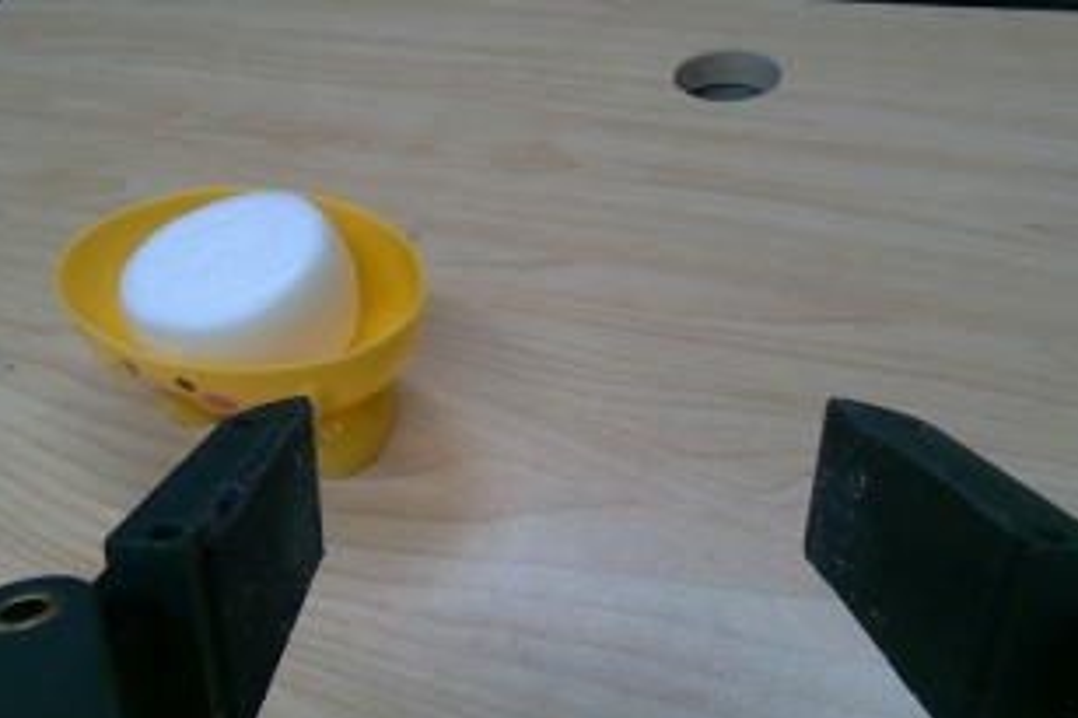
Estimate the white block's real width, not how big it looks in the image. Reply in plain English. Answer: To fit around the white block, the fingers should spread 66 millimetres.
What depth would a depth sensor at the camera report for the bowl? Reply in plain English. Answer: From where the picture was taken, the bowl is about 203 millimetres away.
Depth estimate for the white block, please. Reply in plain English. Answer: From the viewpoint of this photo, the white block is 208 millimetres away.
What's the length of the vector from the white block located at (x=243, y=274) to the bowl located at (x=243, y=359)? Reply in plain English. Answer: The white block and the bowl sit about 24 millimetres from each other.
